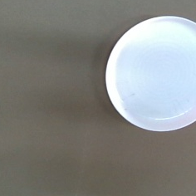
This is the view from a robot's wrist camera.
[request] The pink plate at pixel (164, 75) from pixel (69, 181), distance?
[1] 3.8 cm [2] 13.2 cm [3] 24.8 cm [4] 7.0 cm
[reply] 3
[request] Pixel (26, 117) from pixel (145, 188), distance?
[1] 24.5 cm [2] 5.9 cm [3] 9.5 cm [4] 15.2 cm
[reply] 1
[request] Pixel (179, 89) from pixel (56, 153), distance?
[1] 58.1 cm [2] 14.7 cm [3] 23.3 cm [4] 36.8 cm
[reply] 3
[request] Pixel (108, 55) from pixel (132, 195), distance?
[1] 26.0 cm [2] 18.2 cm
[reply] 1
